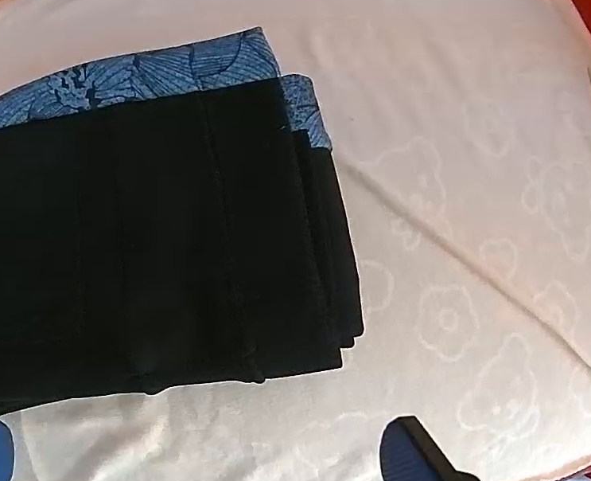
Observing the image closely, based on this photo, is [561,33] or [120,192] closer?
[120,192]

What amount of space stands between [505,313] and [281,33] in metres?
0.245

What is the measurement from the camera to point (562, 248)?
0.316m

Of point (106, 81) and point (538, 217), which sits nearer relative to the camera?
point (106, 81)

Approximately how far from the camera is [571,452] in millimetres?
294

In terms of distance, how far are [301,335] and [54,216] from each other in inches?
5.35

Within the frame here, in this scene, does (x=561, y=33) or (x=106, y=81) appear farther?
(x=561, y=33)

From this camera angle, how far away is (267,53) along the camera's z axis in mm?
248

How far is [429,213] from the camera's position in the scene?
309 millimetres

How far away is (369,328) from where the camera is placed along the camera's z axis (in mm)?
290

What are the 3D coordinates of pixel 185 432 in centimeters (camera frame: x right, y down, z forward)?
(-6.3, 11.4, 27.2)

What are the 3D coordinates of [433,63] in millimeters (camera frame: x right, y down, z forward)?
(108, -133, 345)

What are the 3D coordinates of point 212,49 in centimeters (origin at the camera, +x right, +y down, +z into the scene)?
(-4.1, -10.3, 24.8)

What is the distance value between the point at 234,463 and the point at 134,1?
343 millimetres

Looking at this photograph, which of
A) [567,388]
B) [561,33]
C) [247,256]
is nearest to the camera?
[247,256]

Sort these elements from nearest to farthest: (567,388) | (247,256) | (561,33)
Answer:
(247,256) → (567,388) → (561,33)

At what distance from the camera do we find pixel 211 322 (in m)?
0.220

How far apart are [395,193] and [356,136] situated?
0.045 meters

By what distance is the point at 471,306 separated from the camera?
29.8 cm

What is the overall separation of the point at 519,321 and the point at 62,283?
10.86 inches

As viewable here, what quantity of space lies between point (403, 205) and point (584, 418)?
0.202m

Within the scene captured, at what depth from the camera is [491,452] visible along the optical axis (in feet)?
0.933

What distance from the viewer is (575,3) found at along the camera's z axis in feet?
1.251
